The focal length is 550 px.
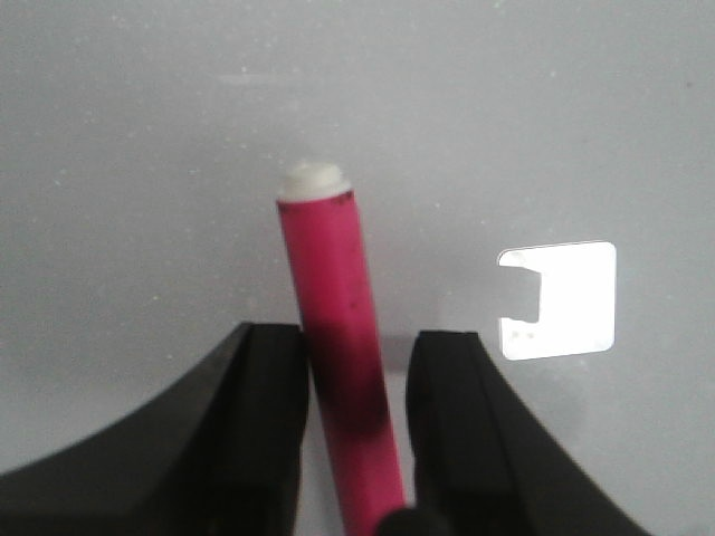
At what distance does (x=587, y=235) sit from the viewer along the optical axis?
11.8 centimetres

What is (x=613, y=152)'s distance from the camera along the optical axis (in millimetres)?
114

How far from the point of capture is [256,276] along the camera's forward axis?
0.115m

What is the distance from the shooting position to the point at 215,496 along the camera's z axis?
7.4 cm

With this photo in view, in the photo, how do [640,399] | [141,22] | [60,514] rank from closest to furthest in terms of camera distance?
[60,514] < [141,22] < [640,399]

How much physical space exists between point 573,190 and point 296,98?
2.37 inches

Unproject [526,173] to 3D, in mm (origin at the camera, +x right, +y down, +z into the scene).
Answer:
(35, -14, 114)

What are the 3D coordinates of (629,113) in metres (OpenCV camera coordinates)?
(0.055, -0.026, 0.113)

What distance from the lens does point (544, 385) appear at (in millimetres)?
126

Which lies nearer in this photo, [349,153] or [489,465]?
[489,465]

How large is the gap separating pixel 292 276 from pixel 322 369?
0.75 inches

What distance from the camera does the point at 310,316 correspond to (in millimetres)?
103

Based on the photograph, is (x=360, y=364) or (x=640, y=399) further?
(x=640, y=399)

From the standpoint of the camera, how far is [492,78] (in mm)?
109

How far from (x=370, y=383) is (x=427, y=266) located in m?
0.028

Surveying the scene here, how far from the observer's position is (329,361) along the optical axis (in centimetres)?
10.5

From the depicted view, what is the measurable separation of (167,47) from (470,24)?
5.8 cm

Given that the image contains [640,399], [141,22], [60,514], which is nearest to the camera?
[60,514]

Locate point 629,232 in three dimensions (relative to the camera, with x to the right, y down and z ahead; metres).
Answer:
(0.058, -0.002, 0.119)

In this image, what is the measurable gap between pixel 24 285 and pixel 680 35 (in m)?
0.141

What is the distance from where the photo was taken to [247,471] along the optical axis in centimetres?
7.4

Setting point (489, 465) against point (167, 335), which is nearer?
point (489, 465)
